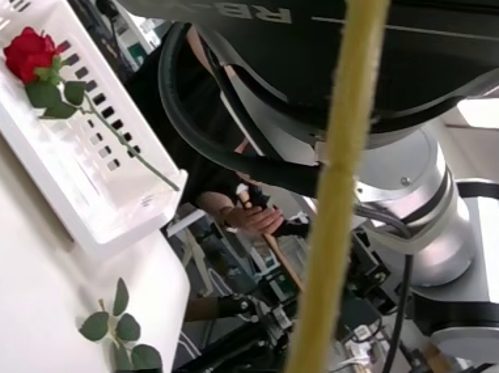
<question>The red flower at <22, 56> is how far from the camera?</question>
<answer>Depth: 0.700 m.</answer>
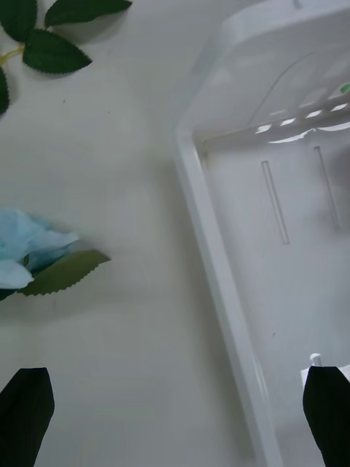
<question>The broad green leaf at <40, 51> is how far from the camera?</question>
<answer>Depth: 0.243 m.</answer>
